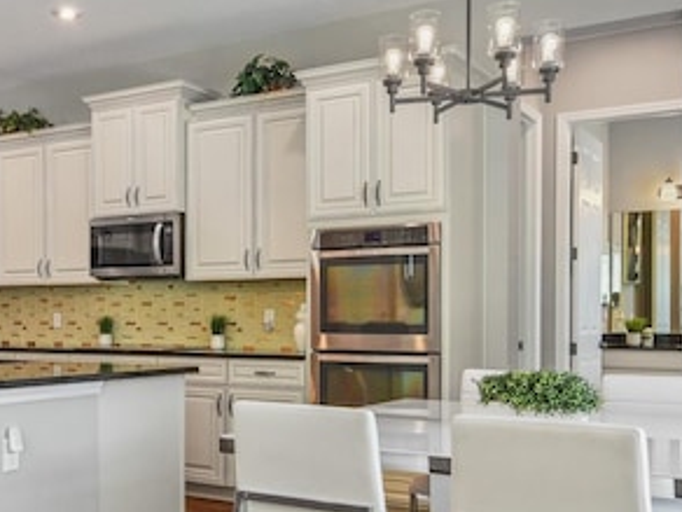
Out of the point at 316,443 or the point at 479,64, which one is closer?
the point at 316,443

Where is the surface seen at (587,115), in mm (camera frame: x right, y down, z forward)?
(1562, -896, 6439)

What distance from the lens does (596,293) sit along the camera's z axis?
7.11m

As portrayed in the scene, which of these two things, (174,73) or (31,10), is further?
(174,73)

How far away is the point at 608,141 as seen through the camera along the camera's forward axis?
8.41 m

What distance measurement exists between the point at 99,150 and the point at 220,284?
1202 millimetres

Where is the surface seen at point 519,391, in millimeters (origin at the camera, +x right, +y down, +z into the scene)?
(509, 396, 2815)

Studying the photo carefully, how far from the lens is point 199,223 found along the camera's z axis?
5.86 meters

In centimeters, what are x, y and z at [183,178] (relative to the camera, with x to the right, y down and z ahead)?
(-100, -49, 588)

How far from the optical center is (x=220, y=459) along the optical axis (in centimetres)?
548

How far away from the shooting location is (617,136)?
839cm

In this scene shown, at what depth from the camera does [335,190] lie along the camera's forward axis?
5192 millimetres

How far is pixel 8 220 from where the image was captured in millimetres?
6726

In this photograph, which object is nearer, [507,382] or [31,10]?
[507,382]

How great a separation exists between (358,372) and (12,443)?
7.67 feet

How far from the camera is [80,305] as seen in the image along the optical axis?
271 inches

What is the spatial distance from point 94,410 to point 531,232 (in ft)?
11.8

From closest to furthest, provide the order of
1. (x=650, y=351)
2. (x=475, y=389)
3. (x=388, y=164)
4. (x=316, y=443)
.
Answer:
(x=316, y=443)
(x=475, y=389)
(x=388, y=164)
(x=650, y=351)

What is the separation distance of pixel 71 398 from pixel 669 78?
4485 millimetres

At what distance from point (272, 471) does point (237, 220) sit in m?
3.36

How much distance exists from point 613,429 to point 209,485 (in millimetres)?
3893

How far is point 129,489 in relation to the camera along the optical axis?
11.9ft

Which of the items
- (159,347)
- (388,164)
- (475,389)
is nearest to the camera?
(475,389)
